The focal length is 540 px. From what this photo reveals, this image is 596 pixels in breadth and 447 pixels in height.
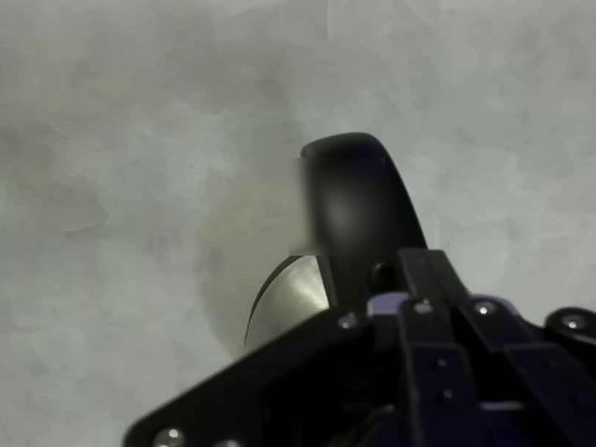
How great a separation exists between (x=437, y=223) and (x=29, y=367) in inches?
13.02

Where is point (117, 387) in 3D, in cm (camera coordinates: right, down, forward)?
(-13.7, 12.5, 41.8)

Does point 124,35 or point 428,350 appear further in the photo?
point 124,35

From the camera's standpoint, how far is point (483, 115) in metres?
0.418

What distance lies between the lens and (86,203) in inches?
16.19

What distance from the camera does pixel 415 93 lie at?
416 mm

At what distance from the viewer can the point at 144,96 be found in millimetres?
409

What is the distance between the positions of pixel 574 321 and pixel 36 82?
40.5cm

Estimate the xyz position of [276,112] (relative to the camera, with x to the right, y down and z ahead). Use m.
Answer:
(-0.016, -0.085, 0.413)

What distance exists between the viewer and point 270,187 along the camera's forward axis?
41.5 cm

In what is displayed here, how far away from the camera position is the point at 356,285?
0.638ft

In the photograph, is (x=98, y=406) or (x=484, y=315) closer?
(x=484, y=315)

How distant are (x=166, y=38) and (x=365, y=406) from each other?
35.6 cm

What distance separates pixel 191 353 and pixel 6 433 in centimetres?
14.8

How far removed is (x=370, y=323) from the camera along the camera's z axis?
0.394ft

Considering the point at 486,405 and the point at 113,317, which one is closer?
the point at 486,405

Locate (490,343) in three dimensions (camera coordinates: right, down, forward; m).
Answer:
(0.040, 0.025, 0.110)

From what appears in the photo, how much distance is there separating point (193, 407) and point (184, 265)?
329mm

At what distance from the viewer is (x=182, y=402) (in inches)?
3.75

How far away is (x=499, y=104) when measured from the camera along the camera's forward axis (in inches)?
16.47

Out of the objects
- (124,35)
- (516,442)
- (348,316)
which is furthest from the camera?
(124,35)

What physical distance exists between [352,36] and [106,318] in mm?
285

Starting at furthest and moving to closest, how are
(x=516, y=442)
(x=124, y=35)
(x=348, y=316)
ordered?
(x=124, y=35), (x=348, y=316), (x=516, y=442)
